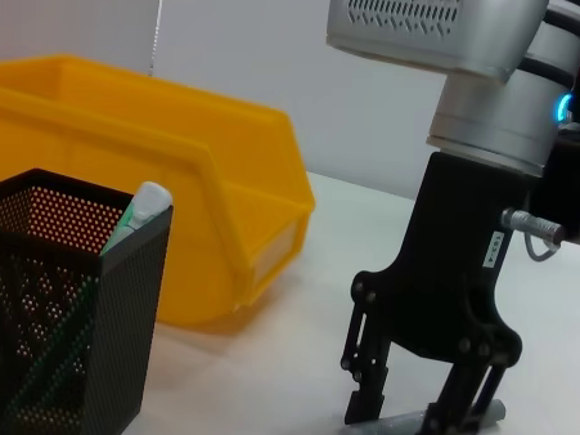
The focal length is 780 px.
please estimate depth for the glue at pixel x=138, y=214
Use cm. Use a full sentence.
The distance from the camera to the glue at pixel x=138, y=214 is 34.0 cm.

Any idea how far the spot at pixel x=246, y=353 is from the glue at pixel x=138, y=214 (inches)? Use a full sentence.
Measured point to point, the spot at pixel x=246, y=353 and the glue at pixel x=138, y=214 are 6.0 in apart.

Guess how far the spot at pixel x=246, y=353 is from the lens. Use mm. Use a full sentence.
The distance from the camera to the spot at pixel x=246, y=353 is 464 mm.

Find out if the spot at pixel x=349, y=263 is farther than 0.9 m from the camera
No

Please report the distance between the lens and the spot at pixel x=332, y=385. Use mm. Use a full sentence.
The depth of the spot at pixel x=332, y=385 is 448 mm.

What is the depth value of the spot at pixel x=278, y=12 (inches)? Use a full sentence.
In camera coordinates, the spot at pixel x=278, y=12 has a depth of 33.0 in.

